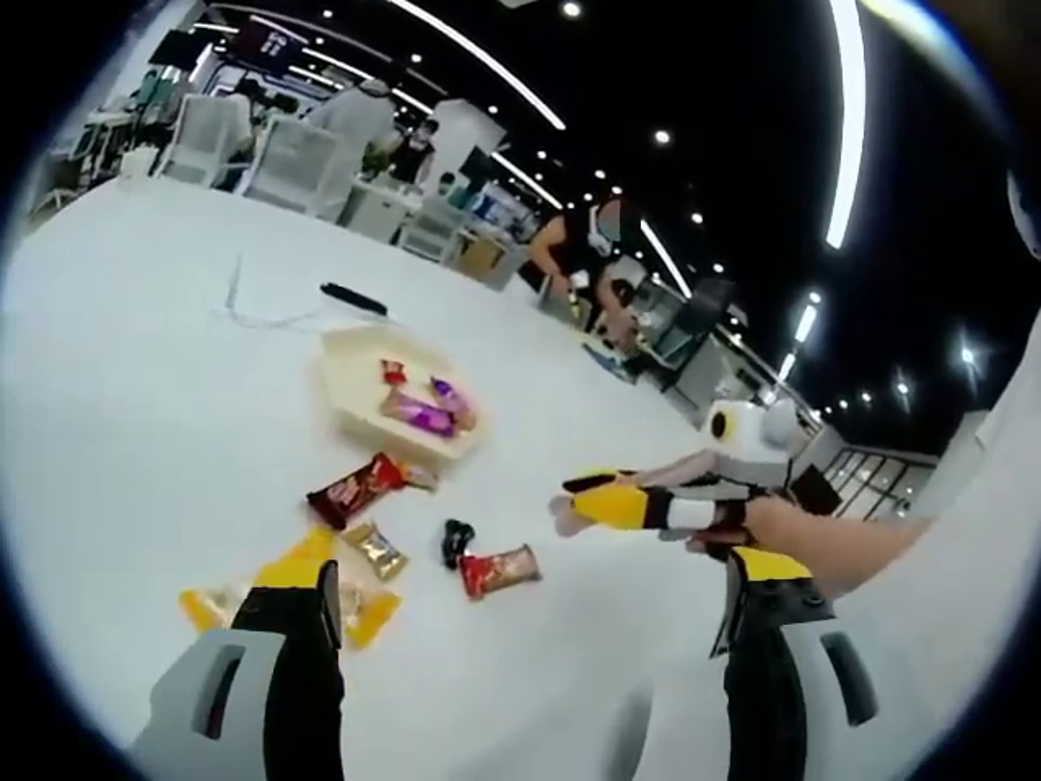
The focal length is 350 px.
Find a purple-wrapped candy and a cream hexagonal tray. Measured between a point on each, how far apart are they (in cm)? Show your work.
Purple-wrapped candy: at (402, 407), depth ≈ 33.4 cm
Cream hexagonal tray: at (352, 350), depth ≈ 36.5 cm
Gap across the image ≈ 10.2 cm
Depth gap = 36.5 − 33.4 = 3.1 cm
Distance = √(gap across the image² + depth gap²) = √(10.2² + 3.1²) = 10.7 cm
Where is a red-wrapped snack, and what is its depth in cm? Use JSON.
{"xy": [342, 500], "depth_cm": 21.2}
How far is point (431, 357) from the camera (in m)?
0.446
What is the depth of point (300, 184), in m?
1.129
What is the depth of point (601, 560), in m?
0.353
